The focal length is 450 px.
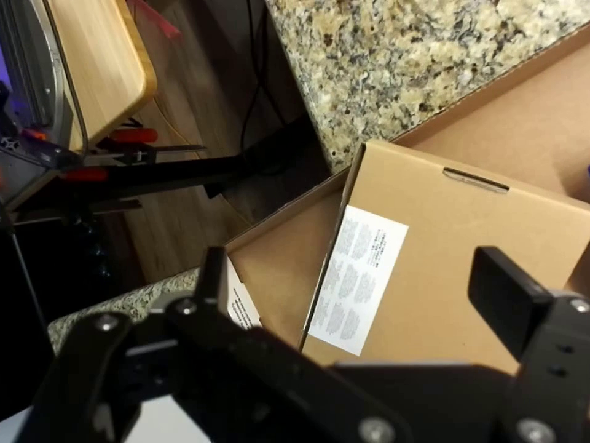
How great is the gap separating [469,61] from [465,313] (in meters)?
0.197

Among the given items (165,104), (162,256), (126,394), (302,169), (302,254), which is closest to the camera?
(126,394)

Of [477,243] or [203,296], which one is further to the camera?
[477,243]

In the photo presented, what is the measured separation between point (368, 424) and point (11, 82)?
58.6 cm

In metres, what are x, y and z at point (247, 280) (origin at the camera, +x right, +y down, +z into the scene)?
(-0.054, 0.067, 0.502)

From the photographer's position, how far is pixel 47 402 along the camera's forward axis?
8.1 centimetres

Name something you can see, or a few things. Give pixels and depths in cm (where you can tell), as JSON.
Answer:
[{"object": "shallow cardboard tray", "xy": [517, 101], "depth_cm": 35.2}, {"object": "floor", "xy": [198, 73], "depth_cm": 155.7}, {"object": "flat brown carton", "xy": [463, 264]}]

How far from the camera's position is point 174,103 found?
5.330 feet

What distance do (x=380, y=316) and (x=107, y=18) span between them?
0.397 meters

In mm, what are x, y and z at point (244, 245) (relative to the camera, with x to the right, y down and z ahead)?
(-57, 26, 496)

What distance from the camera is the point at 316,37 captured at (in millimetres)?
421

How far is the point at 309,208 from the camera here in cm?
45.1

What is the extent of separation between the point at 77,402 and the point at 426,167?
0.965 ft

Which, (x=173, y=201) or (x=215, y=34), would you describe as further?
(x=173, y=201)

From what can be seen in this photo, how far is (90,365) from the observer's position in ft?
0.298

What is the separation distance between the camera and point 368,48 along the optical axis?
400 mm

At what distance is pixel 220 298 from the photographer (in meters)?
0.126

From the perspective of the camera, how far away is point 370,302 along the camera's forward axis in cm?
38.3
